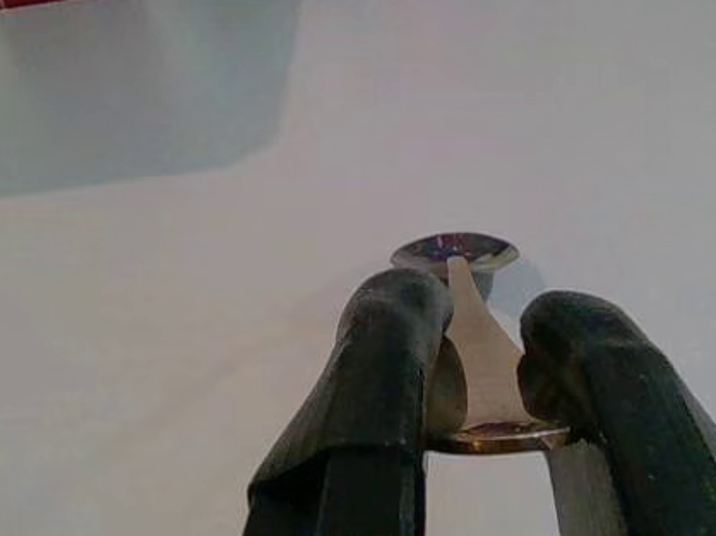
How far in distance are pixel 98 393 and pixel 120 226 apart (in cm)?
10.3

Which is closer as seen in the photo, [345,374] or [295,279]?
[345,374]

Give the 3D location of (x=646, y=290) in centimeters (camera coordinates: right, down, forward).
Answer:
(8.8, 0.7, 20.6)

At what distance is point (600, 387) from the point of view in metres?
0.072

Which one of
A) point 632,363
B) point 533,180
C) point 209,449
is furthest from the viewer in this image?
point 533,180

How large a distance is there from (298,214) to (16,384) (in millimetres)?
113

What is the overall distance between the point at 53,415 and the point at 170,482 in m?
0.050

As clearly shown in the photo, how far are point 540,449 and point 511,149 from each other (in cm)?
22.7

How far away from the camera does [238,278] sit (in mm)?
251

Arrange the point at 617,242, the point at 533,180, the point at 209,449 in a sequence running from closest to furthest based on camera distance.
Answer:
the point at 209,449
the point at 617,242
the point at 533,180

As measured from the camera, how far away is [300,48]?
0.464 metres

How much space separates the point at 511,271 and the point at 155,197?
0.168m

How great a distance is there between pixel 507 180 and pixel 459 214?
31 mm

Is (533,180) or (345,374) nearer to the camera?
(345,374)

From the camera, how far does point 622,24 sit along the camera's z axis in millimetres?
409

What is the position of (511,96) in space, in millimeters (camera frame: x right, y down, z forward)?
(77, -86, 344)

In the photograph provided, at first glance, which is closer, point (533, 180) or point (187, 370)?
point (187, 370)

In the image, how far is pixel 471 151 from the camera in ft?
0.990

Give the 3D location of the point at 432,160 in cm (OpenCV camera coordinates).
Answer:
(3.2, -4.7, 30.0)

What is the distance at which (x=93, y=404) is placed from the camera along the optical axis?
0.210 meters

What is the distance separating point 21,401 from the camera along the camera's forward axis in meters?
0.216

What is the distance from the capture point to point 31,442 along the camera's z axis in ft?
0.661

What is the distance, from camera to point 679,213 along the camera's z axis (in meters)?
0.236
